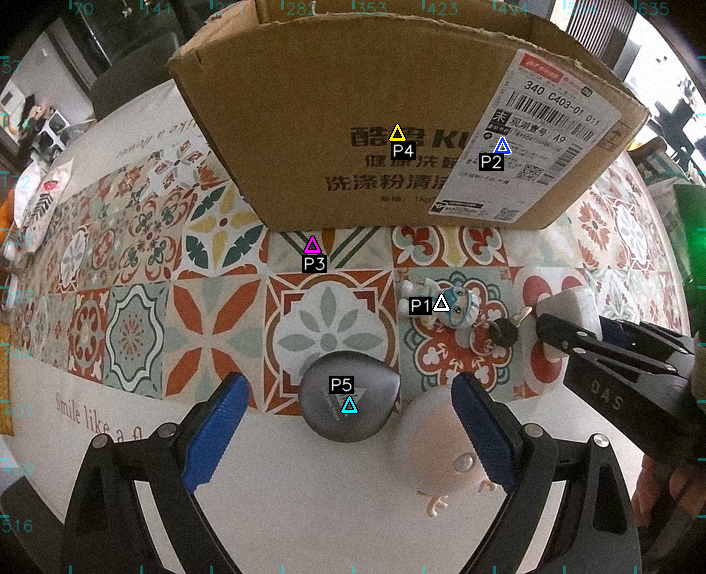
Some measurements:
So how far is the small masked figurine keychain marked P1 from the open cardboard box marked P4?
9.8 cm
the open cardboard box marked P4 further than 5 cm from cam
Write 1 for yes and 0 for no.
1
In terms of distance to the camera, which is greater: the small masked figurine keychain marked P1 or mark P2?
The small masked figurine keychain marked P1
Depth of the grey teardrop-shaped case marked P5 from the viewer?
13.8 cm
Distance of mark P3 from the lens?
19.5 cm
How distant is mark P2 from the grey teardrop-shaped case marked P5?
15.7 cm
